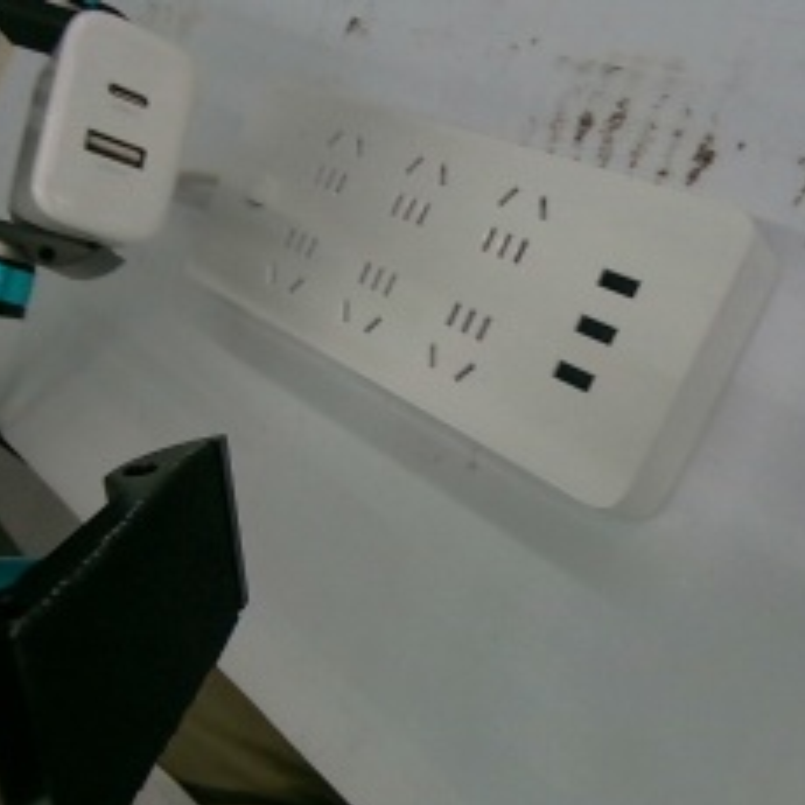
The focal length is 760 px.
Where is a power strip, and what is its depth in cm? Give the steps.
Position in the image: (533, 288)
Edges: (411, 401), (537, 150)
Size in the image = sqrt((537 - 411)^2 + (401 - 150)^2) = 281 px
Physical size: about 8.5 cm
Depth = focal length * physical size / size in the image = 760 * 8.5 / 281 = 23.0 cm
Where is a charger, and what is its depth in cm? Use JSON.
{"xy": [110, 110], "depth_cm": 16.5}
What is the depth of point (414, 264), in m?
0.245
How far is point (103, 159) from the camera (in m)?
0.165
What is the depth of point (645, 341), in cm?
19.9
